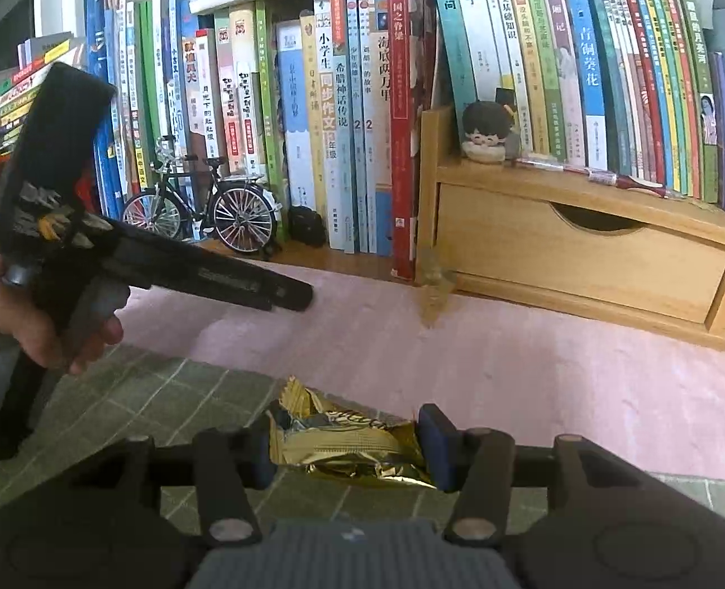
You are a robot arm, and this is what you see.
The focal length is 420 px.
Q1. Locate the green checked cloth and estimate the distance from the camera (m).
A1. (163, 390), 0.21 m

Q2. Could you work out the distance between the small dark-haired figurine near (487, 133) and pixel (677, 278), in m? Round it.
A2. 0.17

